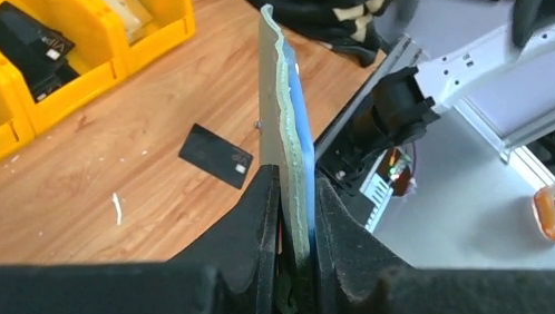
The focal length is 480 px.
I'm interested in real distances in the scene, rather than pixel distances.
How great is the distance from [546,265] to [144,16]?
0.77m

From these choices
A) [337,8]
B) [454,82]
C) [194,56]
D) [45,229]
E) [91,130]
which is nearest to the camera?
[45,229]

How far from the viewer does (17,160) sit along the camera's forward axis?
47.2 cm

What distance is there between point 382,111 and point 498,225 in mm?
353

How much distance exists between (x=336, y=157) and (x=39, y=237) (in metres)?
0.38

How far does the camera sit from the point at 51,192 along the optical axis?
0.48m

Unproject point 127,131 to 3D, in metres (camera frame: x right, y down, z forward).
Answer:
(-0.165, -0.029, 0.542)

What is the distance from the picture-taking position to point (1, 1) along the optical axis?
516 mm

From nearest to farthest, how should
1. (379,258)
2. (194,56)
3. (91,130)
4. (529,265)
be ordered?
(379,258)
(91,130)
(194,56)
(529,265)

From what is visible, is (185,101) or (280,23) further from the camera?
(280,23)

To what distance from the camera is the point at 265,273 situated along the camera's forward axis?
76 millimetres

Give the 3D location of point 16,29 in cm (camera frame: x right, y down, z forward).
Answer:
(-27.4, -13.5, 50.8)

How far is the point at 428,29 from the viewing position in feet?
2.93

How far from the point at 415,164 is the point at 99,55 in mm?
495

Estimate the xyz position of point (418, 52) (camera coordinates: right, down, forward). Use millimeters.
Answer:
(275, -203, 912)

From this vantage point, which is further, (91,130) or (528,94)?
(528,94)

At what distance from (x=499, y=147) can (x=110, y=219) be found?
0.73 m

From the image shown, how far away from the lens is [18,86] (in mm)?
426

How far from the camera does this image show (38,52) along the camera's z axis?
50.9 cm

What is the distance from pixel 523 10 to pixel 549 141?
271.0 cm

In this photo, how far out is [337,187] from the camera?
2.162ft

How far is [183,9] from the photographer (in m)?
0.58
